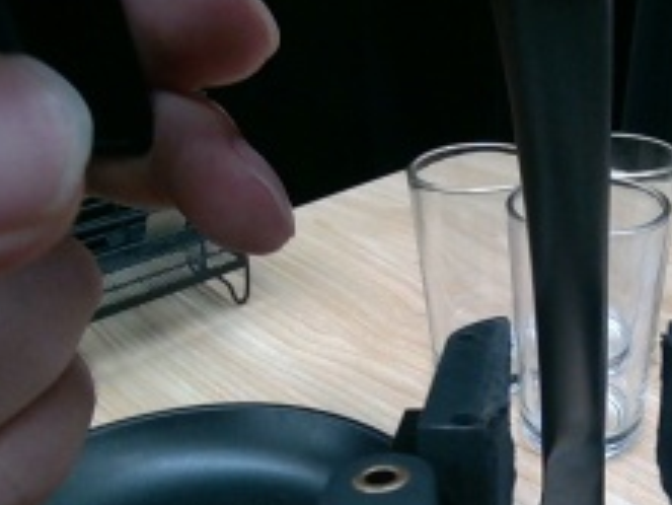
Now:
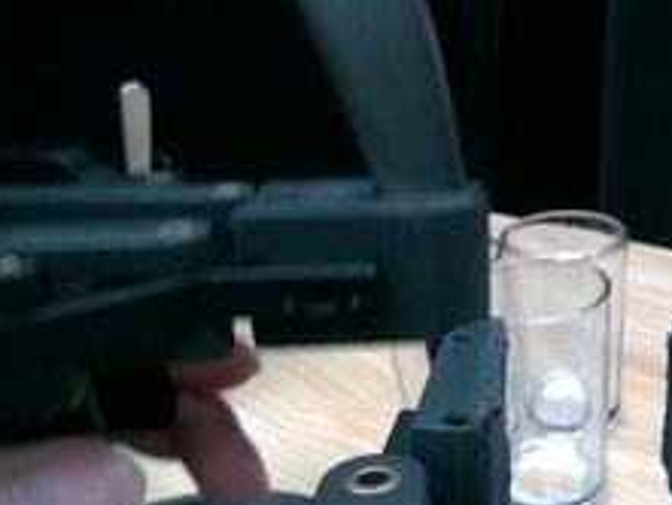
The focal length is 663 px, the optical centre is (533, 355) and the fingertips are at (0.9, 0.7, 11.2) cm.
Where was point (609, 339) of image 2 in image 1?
[660, 267]
